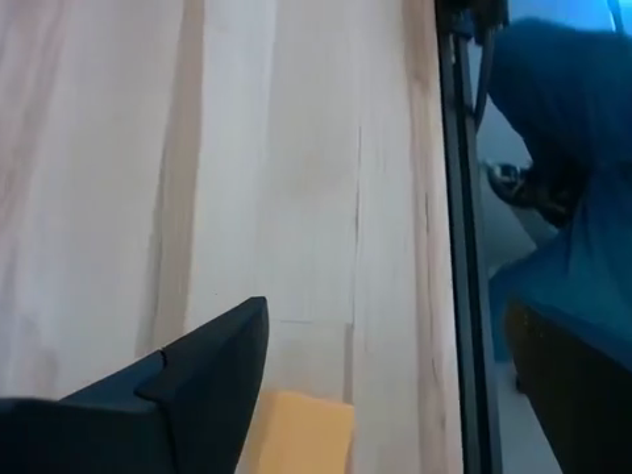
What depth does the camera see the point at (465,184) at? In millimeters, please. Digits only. 232
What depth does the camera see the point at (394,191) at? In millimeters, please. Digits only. 219
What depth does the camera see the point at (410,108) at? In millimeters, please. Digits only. 236
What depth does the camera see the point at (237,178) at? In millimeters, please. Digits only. 194
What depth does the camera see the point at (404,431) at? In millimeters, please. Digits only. 187
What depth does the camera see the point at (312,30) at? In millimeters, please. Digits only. 229
